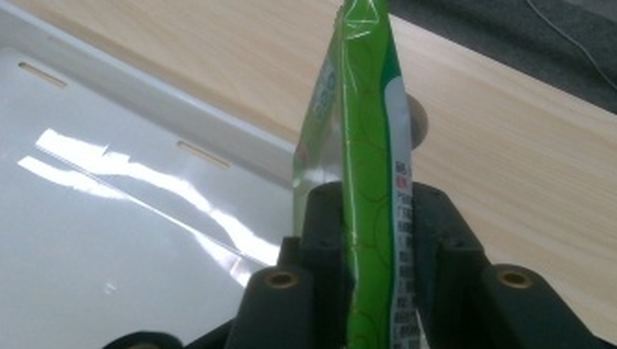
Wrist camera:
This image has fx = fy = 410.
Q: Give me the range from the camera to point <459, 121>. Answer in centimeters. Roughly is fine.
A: Estimated at 27 cm.
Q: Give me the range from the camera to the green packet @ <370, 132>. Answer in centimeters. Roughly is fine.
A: Estimated at 9 cm.
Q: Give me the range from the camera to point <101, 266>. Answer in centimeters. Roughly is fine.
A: Estimated at 22 cm.
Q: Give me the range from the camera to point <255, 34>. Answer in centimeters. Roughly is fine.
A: Estimated at 29 cm.
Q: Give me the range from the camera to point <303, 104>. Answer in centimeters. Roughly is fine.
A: Estimated at 27 cm.
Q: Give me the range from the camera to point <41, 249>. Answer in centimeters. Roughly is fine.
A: Estimated at 22 cm.
